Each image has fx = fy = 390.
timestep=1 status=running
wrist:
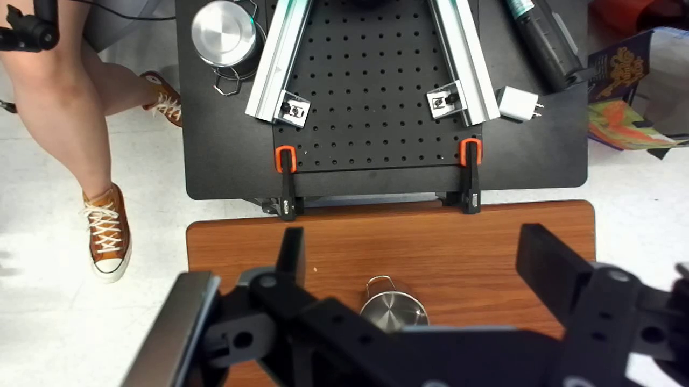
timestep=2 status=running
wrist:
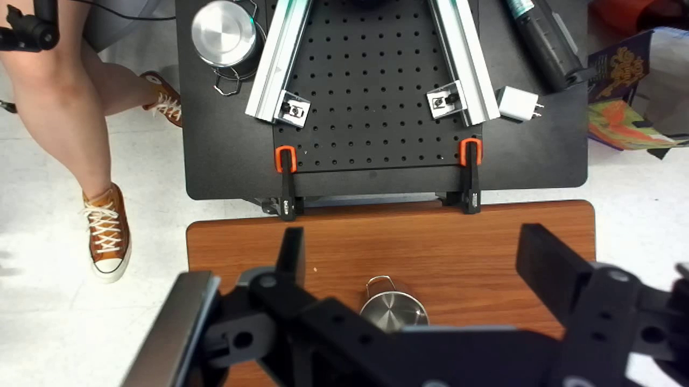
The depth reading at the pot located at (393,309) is 570 mm.
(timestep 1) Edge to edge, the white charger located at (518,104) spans 55 mm.
